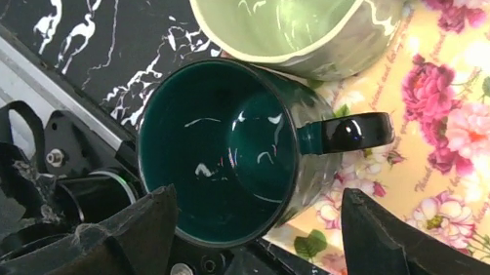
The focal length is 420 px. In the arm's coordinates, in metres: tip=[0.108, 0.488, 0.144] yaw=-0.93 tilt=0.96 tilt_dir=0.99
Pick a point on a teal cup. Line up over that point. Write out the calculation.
Teal cup: pixel (247, 139)
Going straight down, the gripper lands at: (293, 189)
Offset right in the image ≈ -0.055 m
Offset up in the image ≈ 0.023 m
Image right, in the arm's axes = (cos(yaw), sin(yaw)) = (cos(-0.93), sin(-0.93)) = (0.598, -0.802)
Image up, in the arm's axes = (-sin(yaw), cos(yaw)) = (0.802, 0.598)
Move = offset right × image right + offset up × image up = -0.055 × (0.598, -0.802) + 0.023 × (0.802, 0.598) = (-0.014, 0.058) m
Target = tip + move = (0.108, 0.488) + (-0.014, 0.058) = (0.094, 0.546) m
Distance to move = √((-0.014)² + 0.058²) = 0.060 m
Lined up already (within 0.02 m)? 0.060 ≥ 0.02, so no
